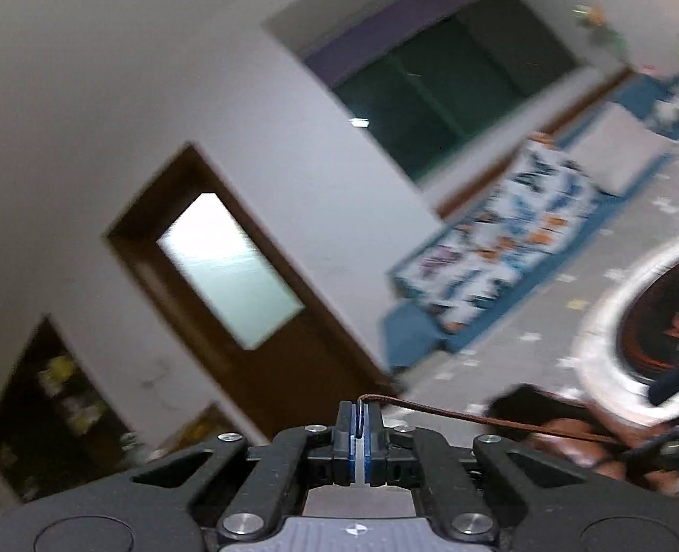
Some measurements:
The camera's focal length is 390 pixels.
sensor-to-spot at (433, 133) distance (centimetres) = 274
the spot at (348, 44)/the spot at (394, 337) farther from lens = spot at (348, 44)
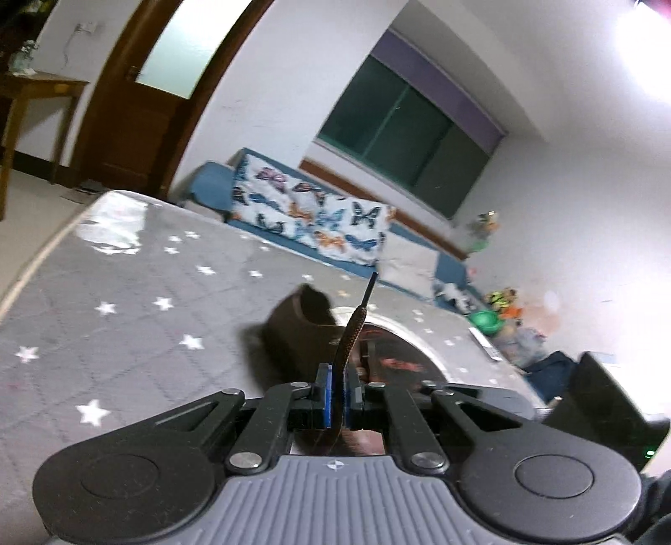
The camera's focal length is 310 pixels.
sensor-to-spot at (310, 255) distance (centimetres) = 188
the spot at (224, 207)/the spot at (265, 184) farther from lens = spot at (265, 184)
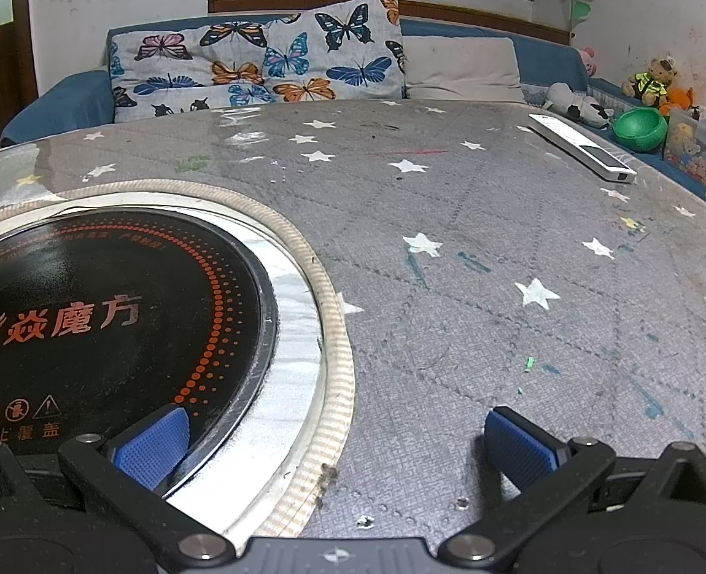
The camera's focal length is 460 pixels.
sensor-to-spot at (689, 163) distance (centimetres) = 144
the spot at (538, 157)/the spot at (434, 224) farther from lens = spot at (538, 157)
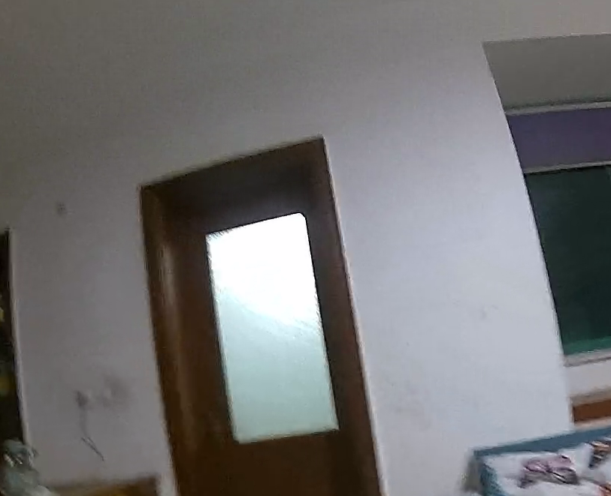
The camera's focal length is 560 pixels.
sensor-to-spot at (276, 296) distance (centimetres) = 257
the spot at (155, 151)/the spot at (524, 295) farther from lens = spot at (155, 151)
